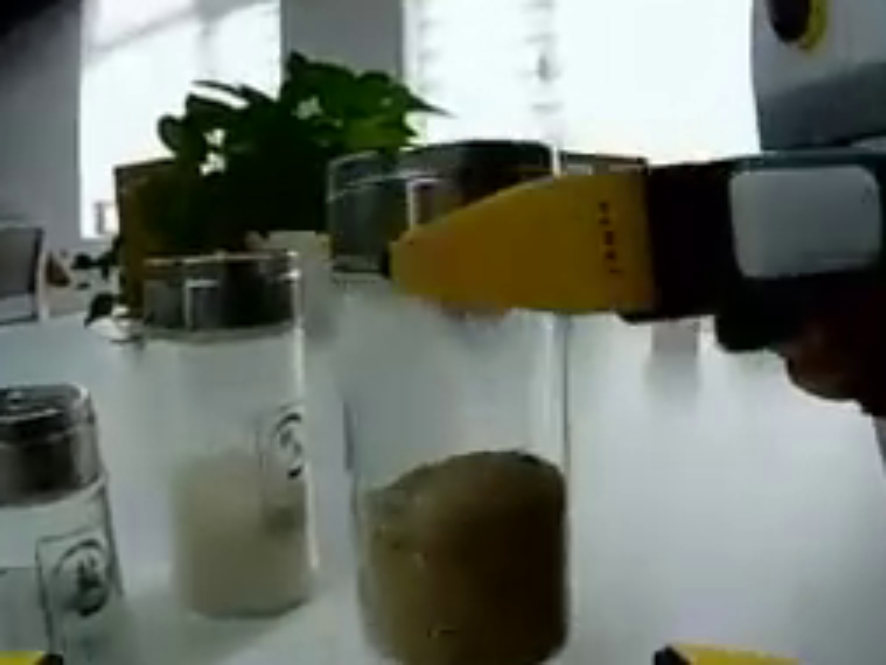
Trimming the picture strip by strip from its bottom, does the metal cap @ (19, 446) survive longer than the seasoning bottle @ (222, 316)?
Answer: no
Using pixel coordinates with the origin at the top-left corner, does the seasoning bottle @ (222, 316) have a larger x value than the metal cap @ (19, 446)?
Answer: yes
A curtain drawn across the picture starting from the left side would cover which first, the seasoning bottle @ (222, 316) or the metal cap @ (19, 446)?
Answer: the metal cap
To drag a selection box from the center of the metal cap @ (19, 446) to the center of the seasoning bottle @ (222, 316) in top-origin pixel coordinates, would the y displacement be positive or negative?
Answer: negative
